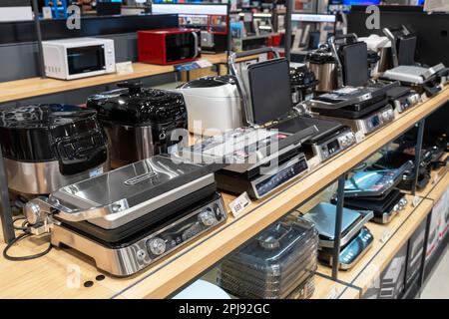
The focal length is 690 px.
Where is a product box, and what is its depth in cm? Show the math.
Position in the image: (390, 279)
Edge pixels: (377, 298), (406, 244)
Apparent span = √((406 - 377)² + (298 - 244)²) = 61 px
Physical span ≈ 28.6 cm
Depth = focal length × physical span / apparent span = 690 × 28.6 / 61 = 323.5 cm
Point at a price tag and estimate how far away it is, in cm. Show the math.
Position in the image: (239, 204)
Edge pixels: (232, 214), (247, 195)
Apparent span = √((247 - 232)² + (214 - 195)²) = 24 px
Physical span ≈ 7.2 cm
Depth = focal length × physical span / apparent span = 690 × 7.2 / 24 = 207.0 cm
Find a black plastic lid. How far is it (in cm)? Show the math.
Position in the image: (137, 105)
Edge pixels: (87, 103), (185, 106)
Apparent span = √((185 - 87)² + (106 - 103)²) = 98 px
Physical span ≈ 31.3 cm
Depth = focal length × physical span / apparent span = 690 × 31.3 / 98 = 220.4 cm
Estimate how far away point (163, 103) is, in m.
2.223
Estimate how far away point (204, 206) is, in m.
1.941
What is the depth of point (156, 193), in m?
1.823
